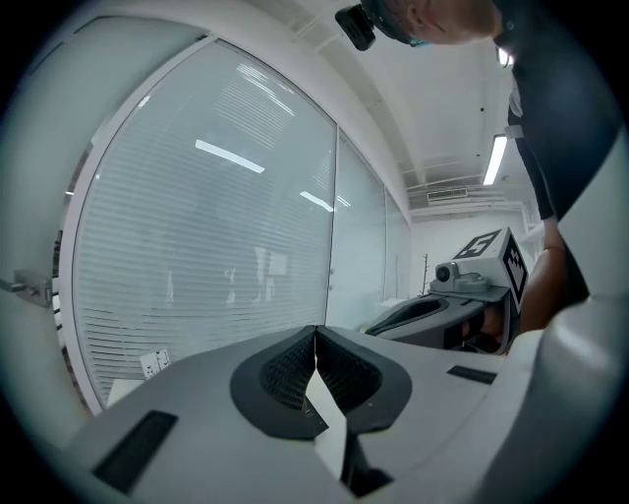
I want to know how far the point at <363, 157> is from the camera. The point at <363, 157> sits about 133cm away.
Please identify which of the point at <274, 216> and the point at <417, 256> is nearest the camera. Should be the point at <274, 216>.
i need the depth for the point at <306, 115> 78cm from the camera.
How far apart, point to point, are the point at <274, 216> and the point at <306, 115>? That's roughly 77cm.
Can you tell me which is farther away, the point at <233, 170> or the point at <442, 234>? The point at <442, 234>, I'd say.
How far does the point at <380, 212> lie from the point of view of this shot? Maybe 158cm.
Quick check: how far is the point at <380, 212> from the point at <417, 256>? Approximately 224cm.
